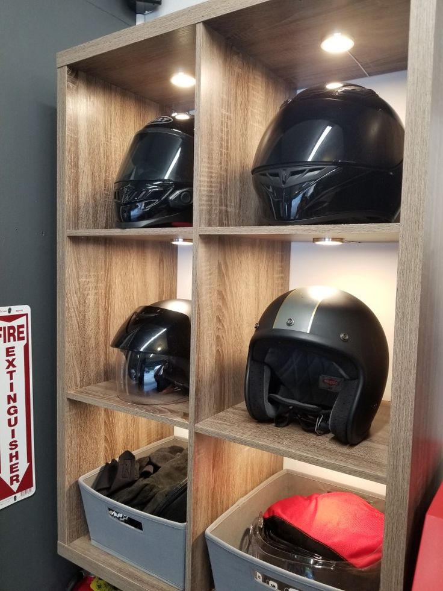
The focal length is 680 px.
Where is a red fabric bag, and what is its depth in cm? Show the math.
Pixel: (329, 526)
Edges: (265, 512), (382, 538)
Size in pixels = √((382 - 265)² + (538 - 512)²) = 120 px
Actual size ≈ 21.7 cm
Depth = focal length × actual size / size in pixels = 680 × 21.7 / 120 = 123.0 cm
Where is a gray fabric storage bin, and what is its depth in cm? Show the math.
Pixel: (138, 535)
Edges: (89, 473), (184, 586)
Size in pixels = √((184 - 89)² + (586 - 473)²) = 148 px
Actual size ≈ 30.0 cm
Depth = focal length × actual size / size in pixels = 680 × 30.0 / 148 = 137.8 cm
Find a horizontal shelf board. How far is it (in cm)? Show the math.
Pixel: (314, 232)
Edges: (198, 232), (399, 232)
Size in pixels = 399 - 198 = 201 px
Actual size ≈ 33.2 cm
Depth = focal length × actual size / size in pixels = 680 × 33.2 / 201 = 112.3 cm
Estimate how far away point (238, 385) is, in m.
1.367
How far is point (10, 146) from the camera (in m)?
1.439
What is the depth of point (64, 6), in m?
1.528
